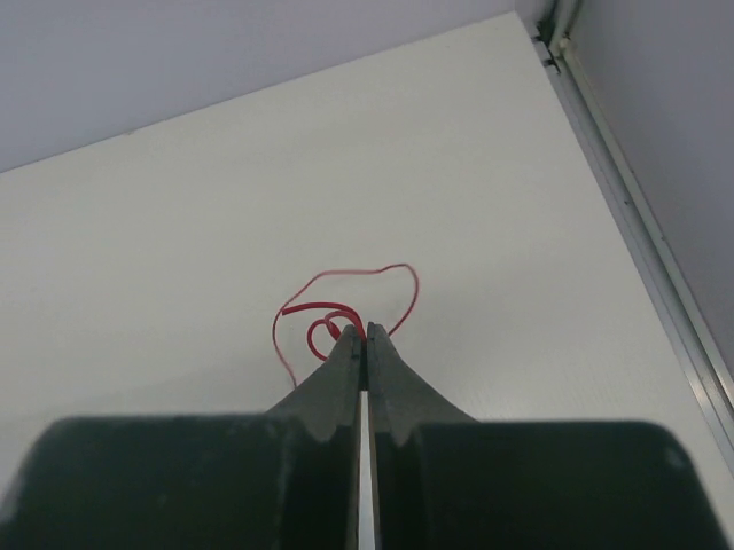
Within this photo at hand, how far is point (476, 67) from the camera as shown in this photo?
16.60 inches

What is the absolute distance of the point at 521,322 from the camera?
1.163 feet

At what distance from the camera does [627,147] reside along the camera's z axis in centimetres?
39.3

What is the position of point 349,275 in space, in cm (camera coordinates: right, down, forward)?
(-1.6, -0.4, 38.3)

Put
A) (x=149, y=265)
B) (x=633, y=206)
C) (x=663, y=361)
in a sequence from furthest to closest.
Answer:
1. (x=149, y=265)
2. (x=633, y=206)
3. (x=663, y=361)

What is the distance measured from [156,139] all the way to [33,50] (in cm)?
11.6

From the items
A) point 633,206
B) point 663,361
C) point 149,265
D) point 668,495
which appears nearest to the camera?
point 668,495

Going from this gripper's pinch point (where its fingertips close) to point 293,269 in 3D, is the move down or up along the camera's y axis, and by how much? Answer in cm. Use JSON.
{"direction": "up", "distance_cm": 2.7}

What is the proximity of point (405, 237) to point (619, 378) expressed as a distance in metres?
0.20

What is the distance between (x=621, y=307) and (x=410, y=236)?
0.579 feet

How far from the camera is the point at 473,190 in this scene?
38.9 cm

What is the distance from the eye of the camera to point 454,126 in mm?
408

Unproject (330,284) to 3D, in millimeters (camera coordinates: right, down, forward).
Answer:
(-32, 3, 383)

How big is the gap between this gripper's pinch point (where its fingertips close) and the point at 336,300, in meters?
0.23

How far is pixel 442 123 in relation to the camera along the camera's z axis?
1.347ft

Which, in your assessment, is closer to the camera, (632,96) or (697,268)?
(697,268)

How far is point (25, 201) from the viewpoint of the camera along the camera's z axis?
44.7 centimetres

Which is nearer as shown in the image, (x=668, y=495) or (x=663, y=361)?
(x=668, y=495)

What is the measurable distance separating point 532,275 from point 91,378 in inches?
15.27

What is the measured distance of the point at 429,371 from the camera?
0.35 m

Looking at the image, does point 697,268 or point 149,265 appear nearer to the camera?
point 697,268

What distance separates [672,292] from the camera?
350 millimetres

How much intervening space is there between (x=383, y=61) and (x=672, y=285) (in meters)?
0.33

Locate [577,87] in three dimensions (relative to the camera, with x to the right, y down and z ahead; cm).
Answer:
(19.5, -18.0, 41.4)

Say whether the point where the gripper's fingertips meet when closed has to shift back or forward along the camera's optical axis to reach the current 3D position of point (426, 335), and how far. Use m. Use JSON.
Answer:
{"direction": "forward", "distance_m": 0.212}

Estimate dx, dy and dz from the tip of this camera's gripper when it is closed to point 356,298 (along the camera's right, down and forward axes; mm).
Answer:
(-9, -3, 228)

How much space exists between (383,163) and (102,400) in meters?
0.32
